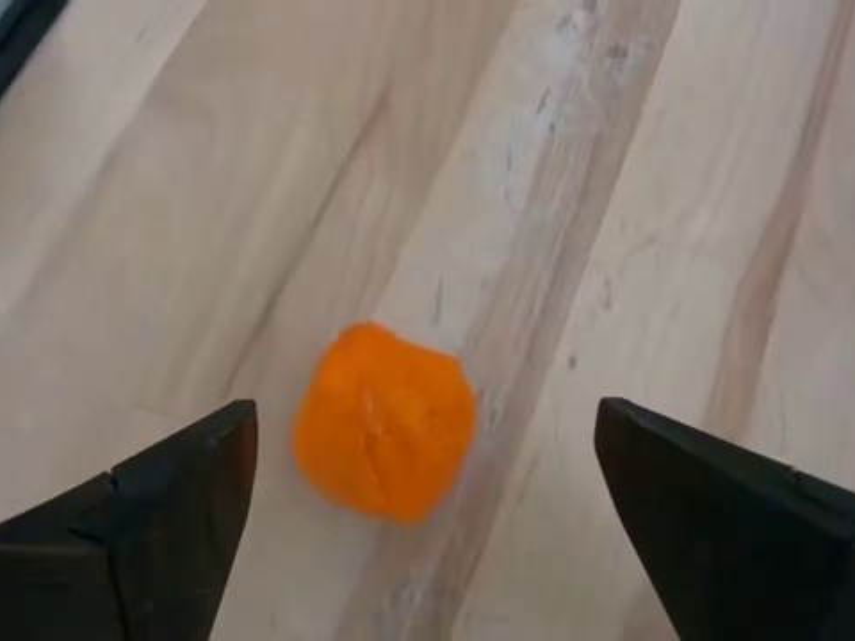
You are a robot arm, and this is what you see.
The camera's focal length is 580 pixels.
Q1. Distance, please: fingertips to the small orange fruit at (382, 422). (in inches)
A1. 0.4

